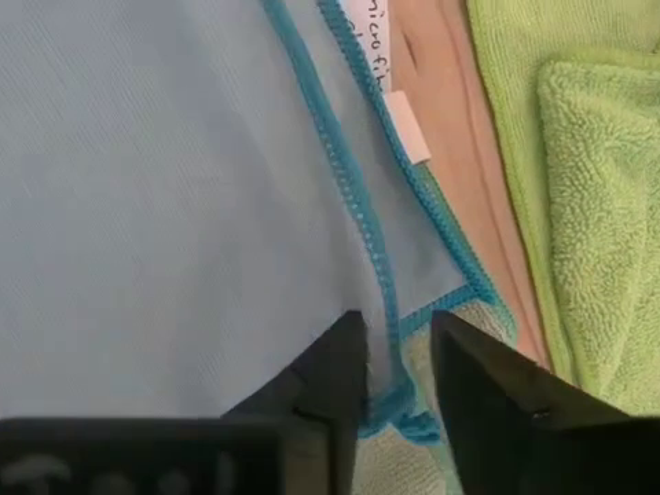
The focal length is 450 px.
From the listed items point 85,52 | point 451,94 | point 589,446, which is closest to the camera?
point 589,446

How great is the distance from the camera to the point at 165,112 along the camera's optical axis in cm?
14.1

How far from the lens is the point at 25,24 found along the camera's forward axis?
0.131 metres

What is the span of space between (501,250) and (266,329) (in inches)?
3.74

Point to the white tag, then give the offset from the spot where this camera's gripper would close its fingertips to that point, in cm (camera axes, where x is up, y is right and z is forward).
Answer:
(387,69), offset (7.9, 0.3, 4.1)

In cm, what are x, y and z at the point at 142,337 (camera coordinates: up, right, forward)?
(-2.8, -5.9, 14.3)

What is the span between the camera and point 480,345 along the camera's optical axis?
0.082m

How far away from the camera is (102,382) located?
0.465ft

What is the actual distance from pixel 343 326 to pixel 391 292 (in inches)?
2.40

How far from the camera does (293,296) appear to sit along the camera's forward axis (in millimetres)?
149

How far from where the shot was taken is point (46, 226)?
136 millimetres

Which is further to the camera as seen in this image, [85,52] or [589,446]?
[85,52]

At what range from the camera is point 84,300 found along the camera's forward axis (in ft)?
0.457

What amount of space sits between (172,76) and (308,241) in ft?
0.218

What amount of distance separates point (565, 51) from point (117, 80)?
0.523 feet

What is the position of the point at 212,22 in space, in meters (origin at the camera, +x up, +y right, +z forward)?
(0.071, -0.037, 0.143)

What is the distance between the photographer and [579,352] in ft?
0.581

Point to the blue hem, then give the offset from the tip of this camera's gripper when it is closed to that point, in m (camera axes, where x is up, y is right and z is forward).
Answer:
(377, 260), offset (0.015, 0.000, 0.042)
